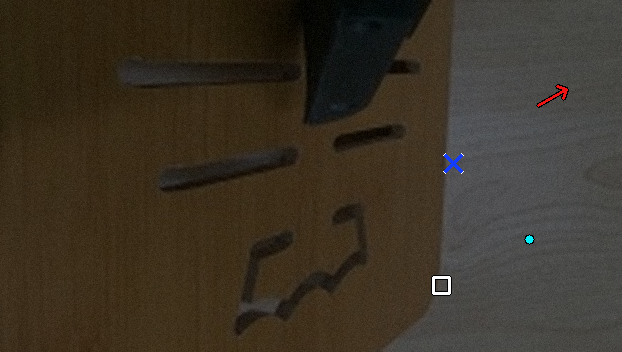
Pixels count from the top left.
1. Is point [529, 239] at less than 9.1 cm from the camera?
No.
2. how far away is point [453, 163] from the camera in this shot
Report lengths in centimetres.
From the viewpoint of this photo, point [453, 163] is 18.4 cm away.
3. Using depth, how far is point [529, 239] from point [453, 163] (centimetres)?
The distance separating point [529, 239] and point [453, 163] is roughly 3.7 cm.
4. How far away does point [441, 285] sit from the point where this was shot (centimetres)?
The z-distance from the camera to point [441, 285] is 19.0 cm.
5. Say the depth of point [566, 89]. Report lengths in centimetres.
Point [566, 89] lies at roughly 19.4 cm from the camera.
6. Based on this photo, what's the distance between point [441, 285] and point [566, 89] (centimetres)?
Point [441, 285] and point [566, 89] are 7.0 cm apart.
